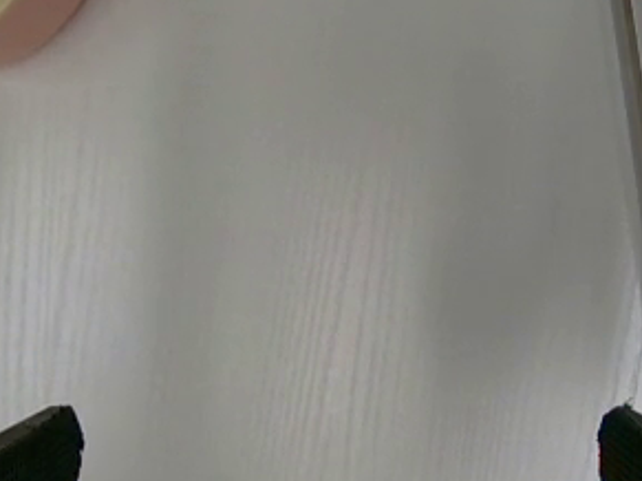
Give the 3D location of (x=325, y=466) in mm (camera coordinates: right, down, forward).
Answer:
(2, 78, 294)

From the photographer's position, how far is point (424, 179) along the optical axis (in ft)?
0.917

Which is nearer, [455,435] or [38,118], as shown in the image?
[455,435]

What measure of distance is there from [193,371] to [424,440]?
8.5 cm

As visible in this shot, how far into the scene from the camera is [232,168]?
0.973 feet

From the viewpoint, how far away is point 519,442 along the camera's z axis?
10.85 inches

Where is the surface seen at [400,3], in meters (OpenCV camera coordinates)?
(0.025, -0.075, 0.279)

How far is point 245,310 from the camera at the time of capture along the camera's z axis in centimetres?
29.8

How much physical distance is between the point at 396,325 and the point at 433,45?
0.297 feet

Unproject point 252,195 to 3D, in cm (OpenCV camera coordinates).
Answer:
(-2.3, -1.5, 29.5)

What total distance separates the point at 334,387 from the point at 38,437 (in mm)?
170

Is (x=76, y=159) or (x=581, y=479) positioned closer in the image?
(x=581, y=479)

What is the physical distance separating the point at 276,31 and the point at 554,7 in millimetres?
89

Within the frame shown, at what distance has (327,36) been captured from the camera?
0.937ft

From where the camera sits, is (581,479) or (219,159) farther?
(219,159)

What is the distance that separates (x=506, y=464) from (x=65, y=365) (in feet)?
0.532

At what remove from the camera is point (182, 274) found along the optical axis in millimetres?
304

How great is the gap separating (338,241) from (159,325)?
2.83 inches

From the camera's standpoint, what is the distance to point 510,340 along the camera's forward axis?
0.275 m

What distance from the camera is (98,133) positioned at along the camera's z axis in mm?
309

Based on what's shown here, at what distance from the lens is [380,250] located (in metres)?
0.285
